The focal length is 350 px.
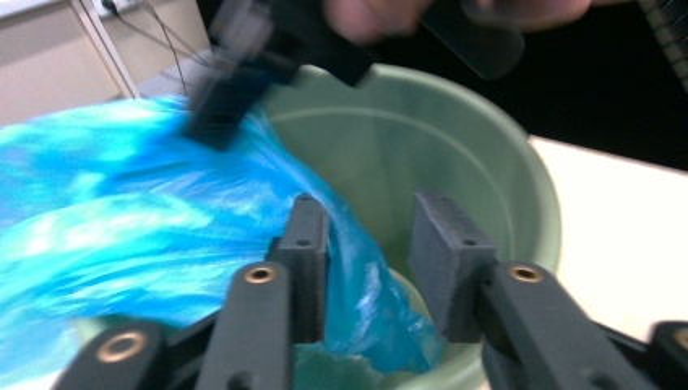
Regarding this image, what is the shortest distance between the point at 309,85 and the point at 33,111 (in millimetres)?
1421

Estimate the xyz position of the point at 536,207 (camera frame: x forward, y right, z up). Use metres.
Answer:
(0.158, 0.087, -0.005)

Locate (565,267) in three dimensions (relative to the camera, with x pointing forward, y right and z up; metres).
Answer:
(0.346, 0.219, -0.071)

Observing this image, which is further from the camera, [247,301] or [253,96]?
[253,96]

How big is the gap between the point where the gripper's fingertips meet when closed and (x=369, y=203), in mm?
186

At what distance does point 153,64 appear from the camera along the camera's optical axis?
145.4 centimetres

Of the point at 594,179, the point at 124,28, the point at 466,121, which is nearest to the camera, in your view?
the point at 466,121

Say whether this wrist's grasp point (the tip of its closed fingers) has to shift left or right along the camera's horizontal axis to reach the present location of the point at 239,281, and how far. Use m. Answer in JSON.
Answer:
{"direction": "left", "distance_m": 0.029}

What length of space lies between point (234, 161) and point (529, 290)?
0.137m

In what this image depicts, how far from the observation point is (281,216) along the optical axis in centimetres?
16.0

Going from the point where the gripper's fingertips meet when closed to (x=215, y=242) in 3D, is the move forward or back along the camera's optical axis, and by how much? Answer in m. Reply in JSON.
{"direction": "forward", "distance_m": 0.038}

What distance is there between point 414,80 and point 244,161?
0.122 m

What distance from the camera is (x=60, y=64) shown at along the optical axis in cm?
120.4

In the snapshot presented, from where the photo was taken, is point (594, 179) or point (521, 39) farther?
point (594, 179)

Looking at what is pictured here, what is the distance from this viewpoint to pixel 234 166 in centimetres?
16.6

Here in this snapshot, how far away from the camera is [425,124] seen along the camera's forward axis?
23.2 cm

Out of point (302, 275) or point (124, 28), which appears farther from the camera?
point (124, 28)

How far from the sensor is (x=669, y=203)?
15.51 inches

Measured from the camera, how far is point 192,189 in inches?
6.27

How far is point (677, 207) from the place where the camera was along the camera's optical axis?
390 millimetres

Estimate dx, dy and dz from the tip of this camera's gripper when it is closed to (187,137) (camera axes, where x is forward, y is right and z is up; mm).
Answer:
(37, -77, 32)

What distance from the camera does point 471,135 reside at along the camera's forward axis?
20.6cm

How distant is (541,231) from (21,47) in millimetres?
1540

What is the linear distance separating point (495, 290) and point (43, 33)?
1564mm

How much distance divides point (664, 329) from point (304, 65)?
3.98 inches

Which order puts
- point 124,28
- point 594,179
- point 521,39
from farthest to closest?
1. point 124,28
2. point 594,179
3. point 521,39

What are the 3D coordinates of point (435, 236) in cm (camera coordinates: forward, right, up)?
(8.7, 2.3, -1.0)
